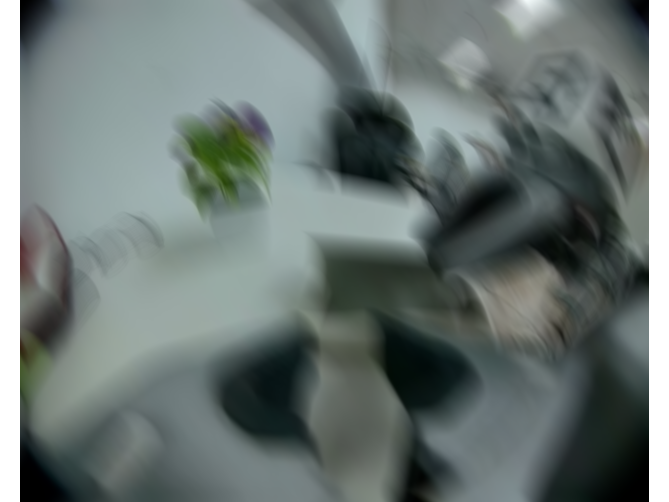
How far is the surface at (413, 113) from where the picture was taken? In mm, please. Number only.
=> 2609
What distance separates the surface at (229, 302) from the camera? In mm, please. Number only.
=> 133
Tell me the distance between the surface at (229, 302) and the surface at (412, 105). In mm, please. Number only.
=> 4268
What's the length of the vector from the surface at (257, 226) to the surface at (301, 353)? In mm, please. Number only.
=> 149
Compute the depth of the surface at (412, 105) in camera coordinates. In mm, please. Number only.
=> 2534
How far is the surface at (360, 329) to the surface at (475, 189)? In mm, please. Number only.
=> 160
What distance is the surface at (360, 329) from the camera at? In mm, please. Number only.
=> 110
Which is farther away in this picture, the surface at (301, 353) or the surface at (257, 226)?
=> surface at (257, 226)
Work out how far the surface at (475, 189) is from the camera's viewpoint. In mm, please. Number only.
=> 119
